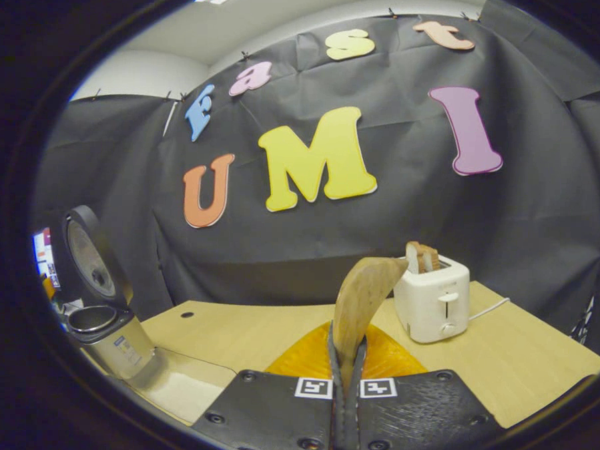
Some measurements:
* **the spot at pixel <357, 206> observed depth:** 56.9 centimetres
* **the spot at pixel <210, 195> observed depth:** 83.4 centimetres
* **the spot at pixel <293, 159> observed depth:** 66.1 centimetres
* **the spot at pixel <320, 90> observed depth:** 62.9 centimetres
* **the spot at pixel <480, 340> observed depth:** 24.2 centimetres
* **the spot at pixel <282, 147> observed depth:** 68.3 centimetres
